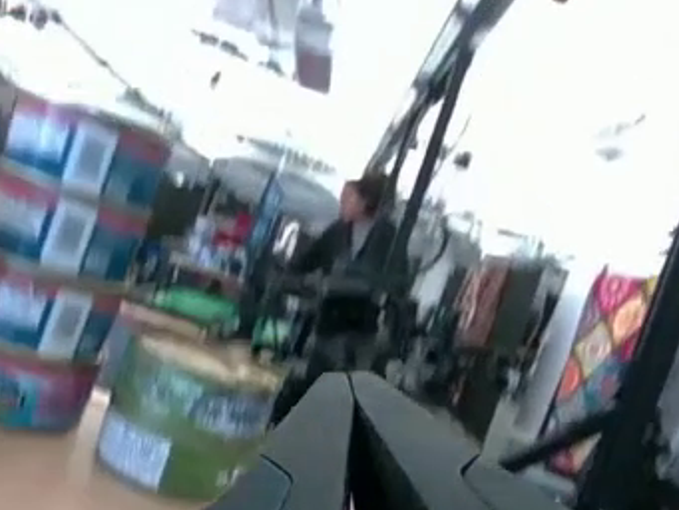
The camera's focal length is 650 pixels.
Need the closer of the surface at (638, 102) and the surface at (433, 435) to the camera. the surface at (433, 435)
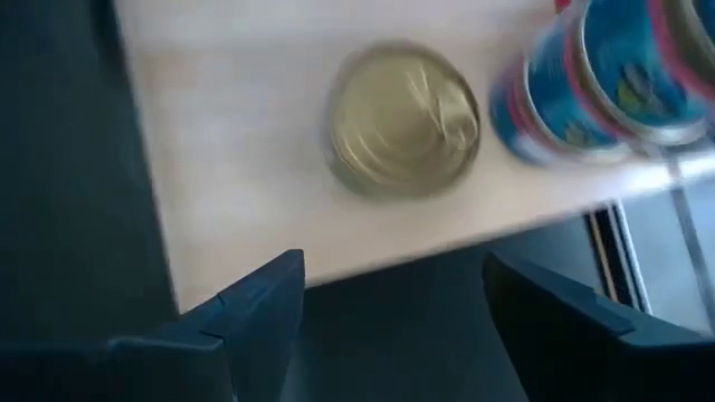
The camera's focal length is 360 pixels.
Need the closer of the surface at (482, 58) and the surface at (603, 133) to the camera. the surface at (603, 133)
